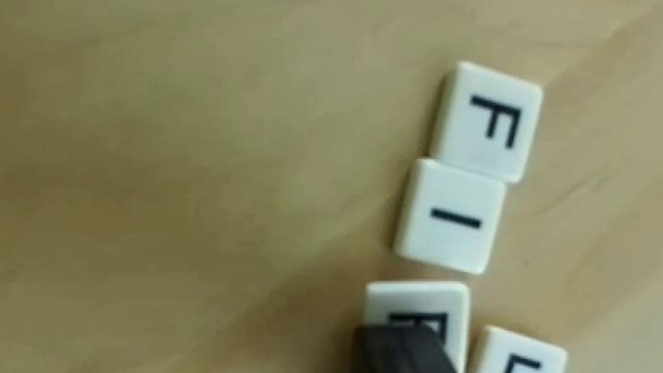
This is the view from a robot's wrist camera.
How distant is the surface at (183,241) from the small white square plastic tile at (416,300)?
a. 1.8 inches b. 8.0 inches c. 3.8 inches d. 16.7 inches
a.
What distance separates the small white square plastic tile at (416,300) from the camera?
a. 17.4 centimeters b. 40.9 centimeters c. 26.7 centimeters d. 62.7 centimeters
a.
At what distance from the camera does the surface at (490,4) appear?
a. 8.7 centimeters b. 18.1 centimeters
b.
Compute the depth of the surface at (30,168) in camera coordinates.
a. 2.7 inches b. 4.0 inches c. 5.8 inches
c.
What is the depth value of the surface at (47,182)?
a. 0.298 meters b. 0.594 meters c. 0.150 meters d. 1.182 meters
c.
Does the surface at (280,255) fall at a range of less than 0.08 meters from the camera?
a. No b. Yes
a.
